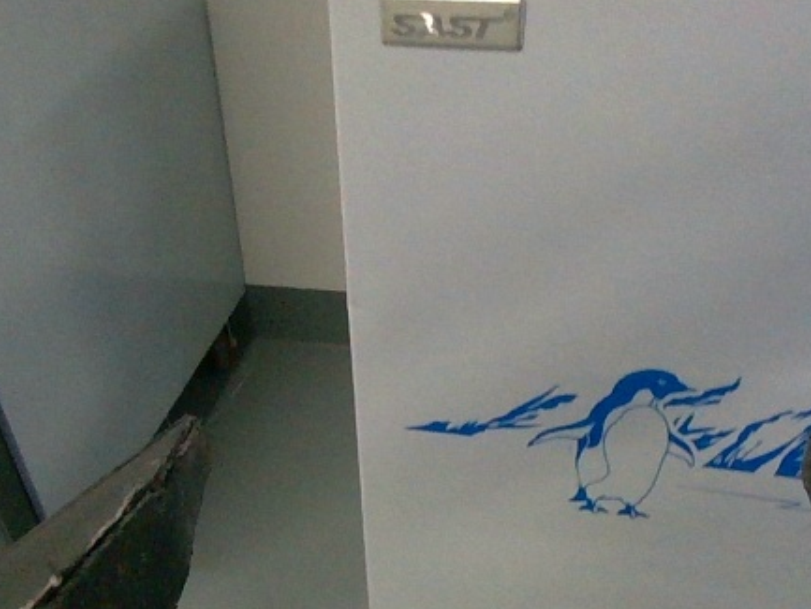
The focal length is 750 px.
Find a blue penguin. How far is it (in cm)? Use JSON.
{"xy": [626, 441], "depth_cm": 48.3}
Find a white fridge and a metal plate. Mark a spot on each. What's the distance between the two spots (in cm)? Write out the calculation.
White fridge: pixel (682, 248), depth ≈ 40.7 cm
Metal plate: pixel (452, 21), depth ≈ 35.8 cm
Offset in the image plane ≈ 16.5 cm
Depth offset = 40.7 - 35.8 = 4.9 cm
Straight-line distance = √(offset in the image plane² + depth offset²) = √(16.5² + 4.9²) = 17.2 cm
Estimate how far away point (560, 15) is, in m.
0.347
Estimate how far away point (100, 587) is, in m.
0.073
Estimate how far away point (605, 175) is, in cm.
39.3
